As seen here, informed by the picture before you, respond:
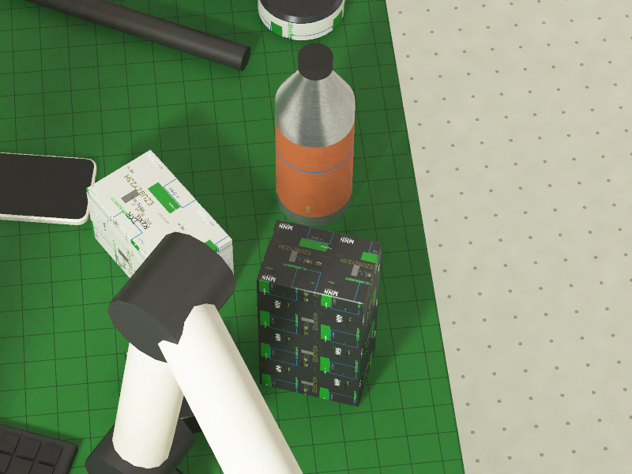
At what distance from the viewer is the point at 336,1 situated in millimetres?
1994

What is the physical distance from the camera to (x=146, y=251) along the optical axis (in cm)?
178.3

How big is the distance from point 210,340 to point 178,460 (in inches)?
11.47

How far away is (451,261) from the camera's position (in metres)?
2.630

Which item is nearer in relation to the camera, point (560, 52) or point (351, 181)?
point (351, 181)

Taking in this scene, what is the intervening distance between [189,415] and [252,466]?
423mm

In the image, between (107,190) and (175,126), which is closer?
(107,190)

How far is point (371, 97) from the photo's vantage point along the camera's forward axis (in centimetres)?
197.3

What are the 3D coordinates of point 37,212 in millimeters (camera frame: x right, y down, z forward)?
(-254, -23, 1887)

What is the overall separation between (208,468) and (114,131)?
368mm

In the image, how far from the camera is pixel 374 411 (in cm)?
178.3

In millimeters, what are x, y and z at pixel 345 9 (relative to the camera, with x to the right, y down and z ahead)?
(29, -224, 2034)

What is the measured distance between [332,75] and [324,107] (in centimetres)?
2.9

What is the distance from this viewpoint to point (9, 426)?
1759 millimetres

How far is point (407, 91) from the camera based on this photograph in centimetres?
278.1

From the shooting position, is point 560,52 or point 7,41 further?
point 560,52

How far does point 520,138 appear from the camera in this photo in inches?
107.82
